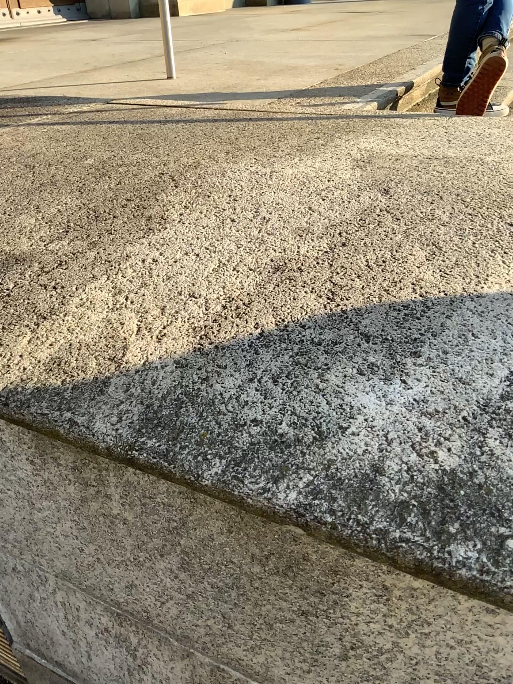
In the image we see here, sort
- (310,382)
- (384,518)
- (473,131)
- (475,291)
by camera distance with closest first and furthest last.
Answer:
(384,518)
(310,382)
(475,291)
(473,131)

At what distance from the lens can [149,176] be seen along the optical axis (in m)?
1.14

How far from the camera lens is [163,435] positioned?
504 mm

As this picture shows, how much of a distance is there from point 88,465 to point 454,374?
0.50m

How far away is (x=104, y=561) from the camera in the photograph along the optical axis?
92 cm

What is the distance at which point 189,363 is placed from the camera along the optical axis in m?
0.59

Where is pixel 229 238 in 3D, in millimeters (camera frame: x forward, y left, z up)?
(851, 38, 145)

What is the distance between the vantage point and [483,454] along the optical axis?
457mm

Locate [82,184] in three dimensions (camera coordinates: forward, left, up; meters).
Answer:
(1.12, 0.34, 0.30)

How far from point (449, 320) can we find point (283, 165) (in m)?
0.64

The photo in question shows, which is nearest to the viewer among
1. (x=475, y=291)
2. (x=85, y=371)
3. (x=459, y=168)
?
(x=85, y=371)

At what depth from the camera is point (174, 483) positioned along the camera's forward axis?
0.57 metres

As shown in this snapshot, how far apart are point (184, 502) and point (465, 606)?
34cm

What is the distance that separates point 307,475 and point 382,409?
0.10m

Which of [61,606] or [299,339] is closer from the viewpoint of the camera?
[299,339]

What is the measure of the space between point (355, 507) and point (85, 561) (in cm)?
68

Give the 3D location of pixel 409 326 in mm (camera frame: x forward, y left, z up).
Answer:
(618, -167, 9)

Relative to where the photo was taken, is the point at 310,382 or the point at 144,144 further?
the point at 144,144

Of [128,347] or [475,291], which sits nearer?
[128,347]

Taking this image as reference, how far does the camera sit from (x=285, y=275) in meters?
0.74

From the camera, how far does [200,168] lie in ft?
3.82

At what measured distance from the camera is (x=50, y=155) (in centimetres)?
132

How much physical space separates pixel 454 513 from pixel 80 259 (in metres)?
0.62
